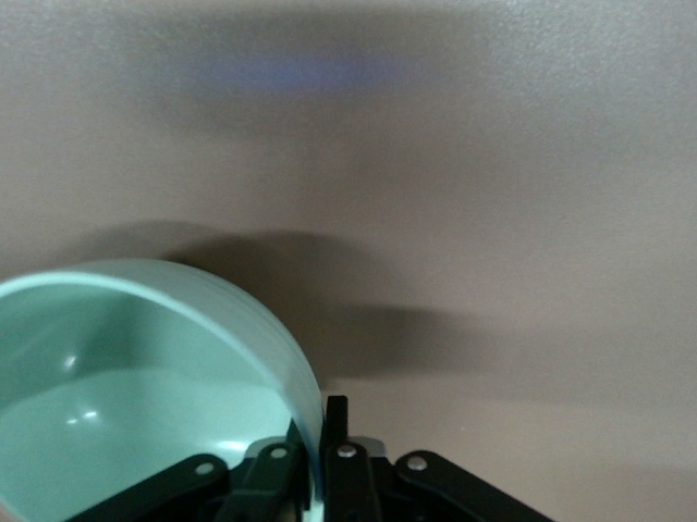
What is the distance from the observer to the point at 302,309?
17.2cm

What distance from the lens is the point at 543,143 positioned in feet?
0.43

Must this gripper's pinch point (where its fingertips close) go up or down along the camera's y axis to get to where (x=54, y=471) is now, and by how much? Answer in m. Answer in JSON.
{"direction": "down", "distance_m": 0.023}

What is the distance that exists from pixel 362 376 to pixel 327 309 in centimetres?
3.7

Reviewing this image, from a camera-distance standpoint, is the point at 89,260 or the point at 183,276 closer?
the point at 183,276

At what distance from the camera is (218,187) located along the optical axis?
15.2 centimetres

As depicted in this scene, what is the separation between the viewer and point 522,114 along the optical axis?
0.421 ft

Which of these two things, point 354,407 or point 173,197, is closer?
point 173,197

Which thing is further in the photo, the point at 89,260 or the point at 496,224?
the point at 89,260

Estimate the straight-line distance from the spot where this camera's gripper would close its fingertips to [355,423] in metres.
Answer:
0.04

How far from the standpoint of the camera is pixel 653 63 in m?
0.12

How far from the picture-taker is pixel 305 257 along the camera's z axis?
161mm

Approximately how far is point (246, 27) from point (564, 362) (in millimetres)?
167

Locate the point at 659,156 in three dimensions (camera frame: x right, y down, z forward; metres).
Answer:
(0.095, -0.033, 0.129)

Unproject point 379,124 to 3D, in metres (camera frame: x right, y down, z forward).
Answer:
(0.009, -0.044, 0.135)

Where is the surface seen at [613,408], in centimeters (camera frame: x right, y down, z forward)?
(11.1, 6.1, 17.6)

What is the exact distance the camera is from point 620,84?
4.78 inches

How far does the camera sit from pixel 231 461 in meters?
0.19

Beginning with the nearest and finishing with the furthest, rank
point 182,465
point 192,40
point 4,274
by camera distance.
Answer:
point 182,465 → point 192,40 → point 4,274

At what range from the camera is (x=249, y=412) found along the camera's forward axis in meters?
0.19

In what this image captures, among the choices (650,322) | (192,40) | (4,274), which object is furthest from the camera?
(4,274)

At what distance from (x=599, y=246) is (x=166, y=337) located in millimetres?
174

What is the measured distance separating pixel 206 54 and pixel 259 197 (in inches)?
1.90

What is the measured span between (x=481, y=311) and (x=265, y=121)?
105 mm

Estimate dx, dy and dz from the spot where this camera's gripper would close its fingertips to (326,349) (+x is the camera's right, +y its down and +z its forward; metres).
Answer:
(0.000, -0.023, 0.016)

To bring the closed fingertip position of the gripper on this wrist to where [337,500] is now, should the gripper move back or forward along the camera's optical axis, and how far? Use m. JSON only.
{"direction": "back", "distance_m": 0.074}
